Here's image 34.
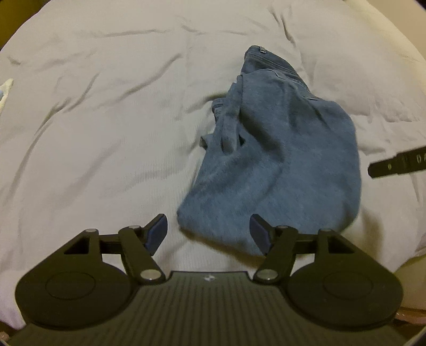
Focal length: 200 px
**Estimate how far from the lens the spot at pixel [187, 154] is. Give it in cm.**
26.7 centimetres

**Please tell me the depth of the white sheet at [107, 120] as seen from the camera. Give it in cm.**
27.4 centimetres

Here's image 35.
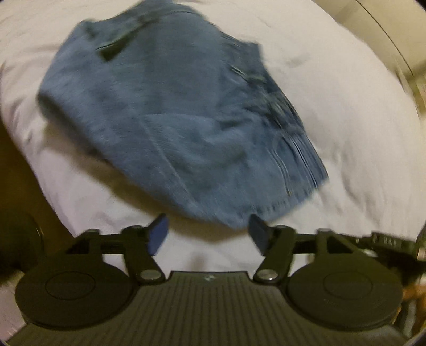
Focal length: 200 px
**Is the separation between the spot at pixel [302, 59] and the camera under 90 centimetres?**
yes

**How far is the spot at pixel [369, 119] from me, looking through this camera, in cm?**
38.5 centimetres

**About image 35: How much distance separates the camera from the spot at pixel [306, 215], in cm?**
29.7 centimetres

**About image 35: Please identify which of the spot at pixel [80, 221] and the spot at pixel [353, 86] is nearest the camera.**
the spot at pixel [80, 221]

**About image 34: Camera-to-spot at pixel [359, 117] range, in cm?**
34.9 centimetres

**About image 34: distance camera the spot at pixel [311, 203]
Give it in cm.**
24.3 centimetres

